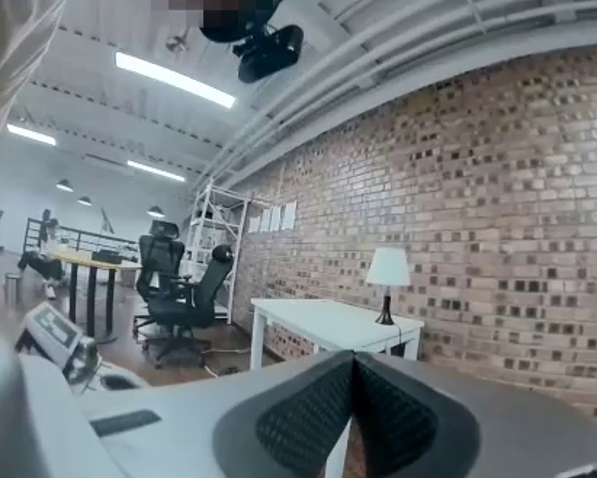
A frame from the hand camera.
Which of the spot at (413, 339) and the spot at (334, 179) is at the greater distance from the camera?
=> The spot at (334, 179)
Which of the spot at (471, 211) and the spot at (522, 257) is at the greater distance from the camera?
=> The spot at (471, 211)
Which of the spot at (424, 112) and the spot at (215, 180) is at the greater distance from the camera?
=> The spot at (215, 180)
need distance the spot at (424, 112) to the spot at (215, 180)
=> Approx. 455.8cm
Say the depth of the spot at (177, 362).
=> Approx. 169.7cm
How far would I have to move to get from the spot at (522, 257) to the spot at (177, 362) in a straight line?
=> Approx. 246.2cm
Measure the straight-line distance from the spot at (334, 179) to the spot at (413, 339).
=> Approx. 132.8cm
